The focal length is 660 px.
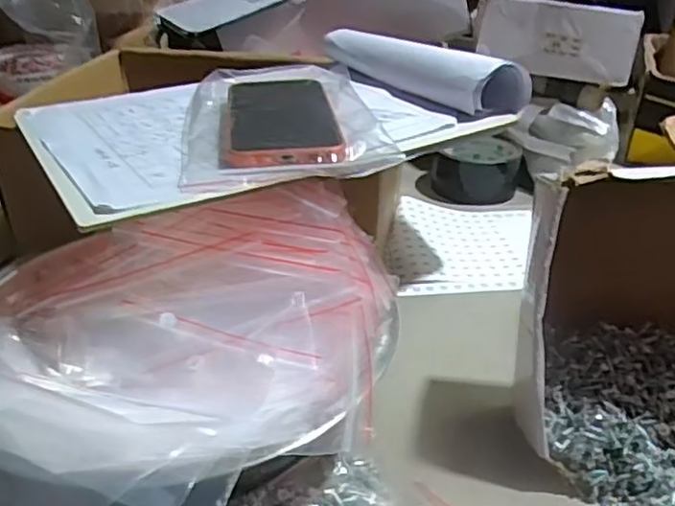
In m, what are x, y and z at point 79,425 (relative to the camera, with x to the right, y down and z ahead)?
(-0.115, 0.077, 0.292)

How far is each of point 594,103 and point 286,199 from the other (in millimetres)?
466

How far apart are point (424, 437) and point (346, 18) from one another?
480 millimetres

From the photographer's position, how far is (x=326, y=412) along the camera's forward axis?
309mm

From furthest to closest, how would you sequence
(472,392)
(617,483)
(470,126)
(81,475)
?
(470,126)
(472,392)
(617,483)
(81,475)

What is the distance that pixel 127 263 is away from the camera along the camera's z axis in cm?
41.9

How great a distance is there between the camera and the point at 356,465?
0.365m

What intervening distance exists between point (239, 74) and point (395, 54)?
0.130 metres

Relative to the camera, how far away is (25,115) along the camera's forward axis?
0.493 m

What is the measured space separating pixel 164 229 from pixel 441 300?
0.221m

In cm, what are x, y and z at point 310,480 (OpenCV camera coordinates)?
(-1.5, 12.2, 35.1)

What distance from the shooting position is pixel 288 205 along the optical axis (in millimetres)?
417

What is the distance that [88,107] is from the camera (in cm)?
51.5

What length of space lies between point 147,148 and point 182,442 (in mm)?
230

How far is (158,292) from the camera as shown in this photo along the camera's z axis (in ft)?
1.323

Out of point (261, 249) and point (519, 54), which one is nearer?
point (261, 249)

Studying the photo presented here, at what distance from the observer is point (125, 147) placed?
1.459 ft

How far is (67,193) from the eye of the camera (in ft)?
1.241

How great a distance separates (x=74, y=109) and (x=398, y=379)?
320mm

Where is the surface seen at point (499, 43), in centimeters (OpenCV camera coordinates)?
(16.3, -21.2, 66.4)

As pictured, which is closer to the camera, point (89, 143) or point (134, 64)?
point (89, 143)

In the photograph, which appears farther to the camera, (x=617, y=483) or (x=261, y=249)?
(x=261, y=249)

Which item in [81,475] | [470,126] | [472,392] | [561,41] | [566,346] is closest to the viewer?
[81,475]
